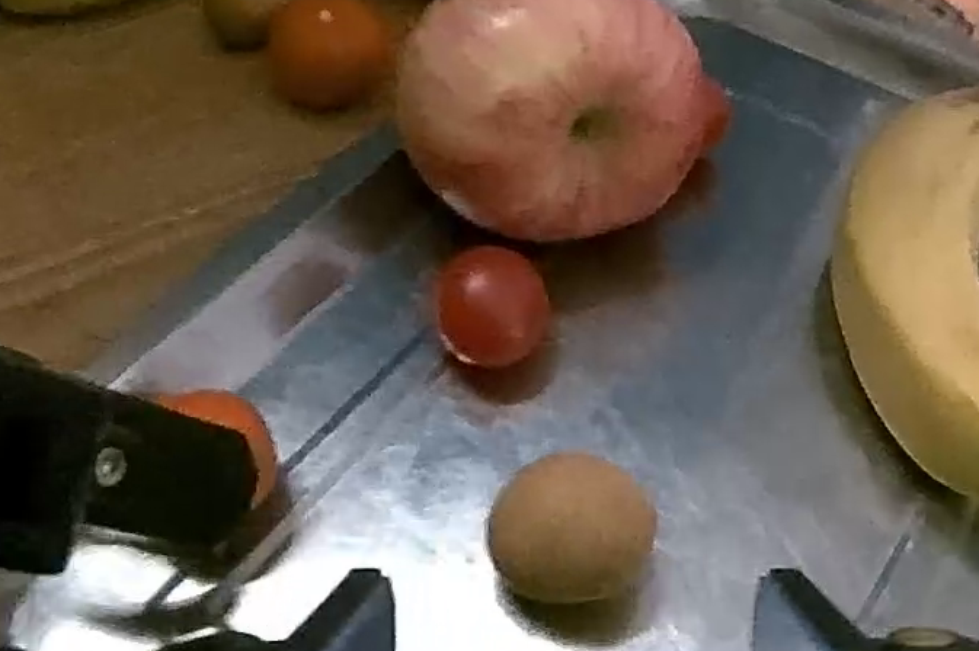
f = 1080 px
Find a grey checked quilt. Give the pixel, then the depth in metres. I can't see the grey checked quilt here.
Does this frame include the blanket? nope
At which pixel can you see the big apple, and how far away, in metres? x=557, y=99, 0.21 metres
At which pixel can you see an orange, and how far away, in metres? x=245, y=419, 0.19 metres
